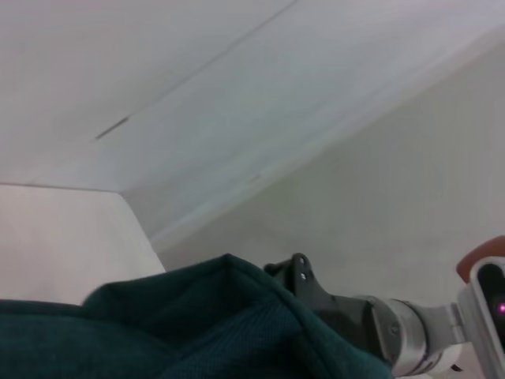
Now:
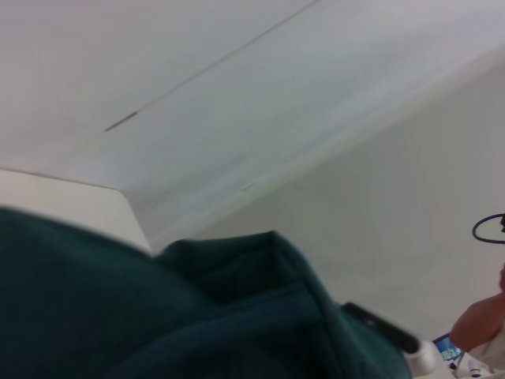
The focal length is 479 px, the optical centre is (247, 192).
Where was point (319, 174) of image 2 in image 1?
[326, 160]
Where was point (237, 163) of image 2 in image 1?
[238, 157]
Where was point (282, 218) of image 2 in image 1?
[290, 206]
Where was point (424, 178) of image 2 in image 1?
[433, 160]
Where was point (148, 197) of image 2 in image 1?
[150, 196]
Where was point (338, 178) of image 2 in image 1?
[346, 164]
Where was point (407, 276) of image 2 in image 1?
[419, 260]
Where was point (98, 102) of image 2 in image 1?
[84, 111]
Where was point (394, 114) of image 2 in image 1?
[400, 97]
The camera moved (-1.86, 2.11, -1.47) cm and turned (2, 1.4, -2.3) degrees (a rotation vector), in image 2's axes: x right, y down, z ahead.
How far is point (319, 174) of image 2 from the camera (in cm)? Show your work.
Match in image 1: (326, 160)
Lens distortion: small
Without the rotation = (326, 160) rotated by (-2, -1.4, 2.3) degrees = (315, 180)
Disparity in y = 180 - 174 = 6 px, too small to triangulate
Estimated depth ~ 168.5 cm
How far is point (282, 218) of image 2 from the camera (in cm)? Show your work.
Match in image 1: (290, 206)
Lens distortion: small
Without the rotation = (290, 206) rotated by (-2, -1.4, 2.3) degrees = (277, 224)
Disparity in y = 224 - 218 = 6 px, too small to triangulate
Estimated depth ~ 170.5 cm
